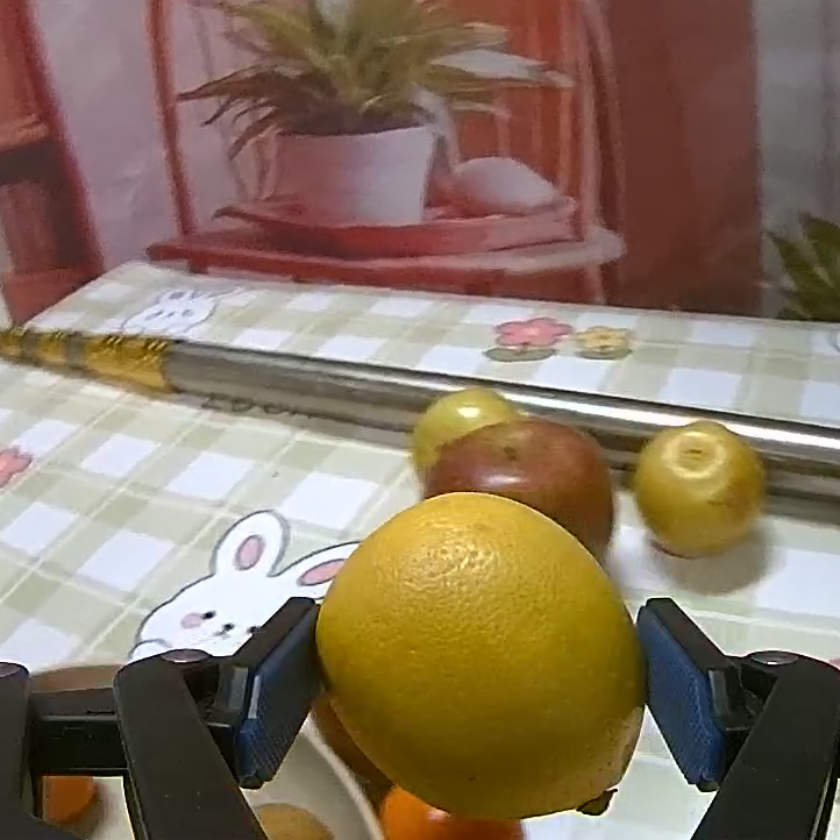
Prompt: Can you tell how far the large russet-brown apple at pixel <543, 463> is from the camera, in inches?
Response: Roughly 10.8 inches from the viewpoint.

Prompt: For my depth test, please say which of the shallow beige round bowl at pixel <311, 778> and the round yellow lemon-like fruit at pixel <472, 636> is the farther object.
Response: I think the shallow beige round bowl.

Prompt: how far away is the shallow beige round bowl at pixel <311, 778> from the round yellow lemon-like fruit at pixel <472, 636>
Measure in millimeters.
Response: It's about 129 millimeters.

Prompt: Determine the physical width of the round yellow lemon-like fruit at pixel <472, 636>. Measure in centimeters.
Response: 4.7 centimeters or so.

